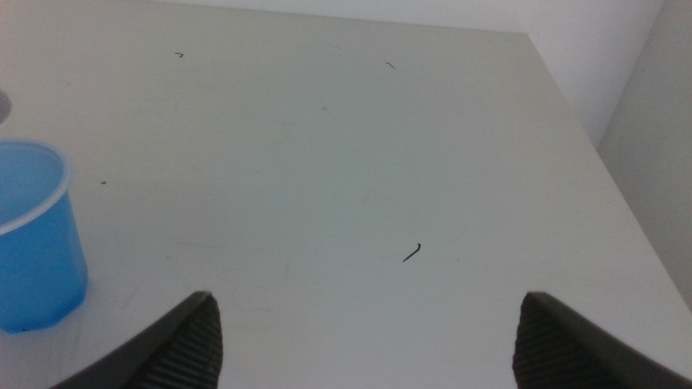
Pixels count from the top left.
Q: How far does the arm still need to advance before the fingertips are even with the cup near <41, 257>? (Unit: mm) A rough figure will do.
A: 99
Q: Is the target, the cup near <41, 257>, left or right of where the fingers are?
A: left
